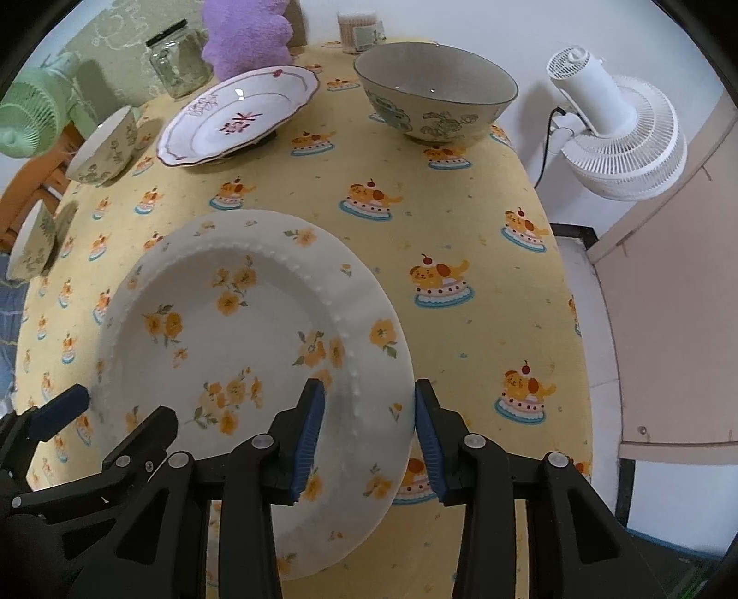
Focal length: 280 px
Q: How far does the pink-patterned plate at pixel (240,115) lie from the point of view of this shot? (Unit: m) Tell me briefly.
A: Around 0.23 metres.
Q: Range to the point at (422,149)? (Unit: m) Tell me briefly.
A: It's 0.21 metres away.
Q: The point at (509,212) is how far from the camera? (Unit: m) Tell me briefly.
A: The depth is 0.18 metres.
